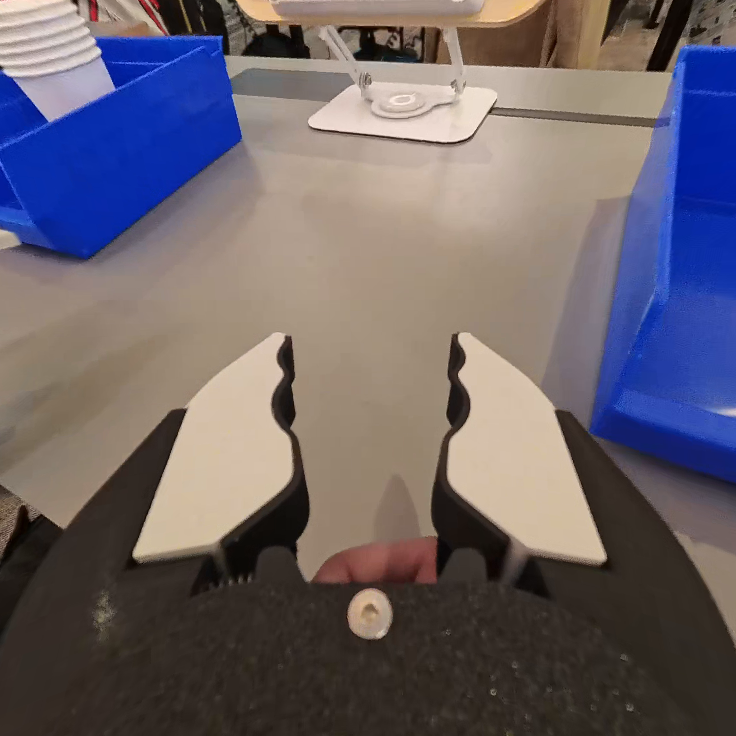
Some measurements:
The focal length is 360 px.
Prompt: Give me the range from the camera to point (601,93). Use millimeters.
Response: Around 459 millimeters

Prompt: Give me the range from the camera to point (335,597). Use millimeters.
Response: Around 51 millimeters

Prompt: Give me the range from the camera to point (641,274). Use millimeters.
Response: Around 163 millimeters

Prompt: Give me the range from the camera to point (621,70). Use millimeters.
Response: Around 2313 millimeters

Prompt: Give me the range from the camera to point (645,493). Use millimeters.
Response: Around 180 millimeters

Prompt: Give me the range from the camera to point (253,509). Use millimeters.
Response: Around 68 millimeters

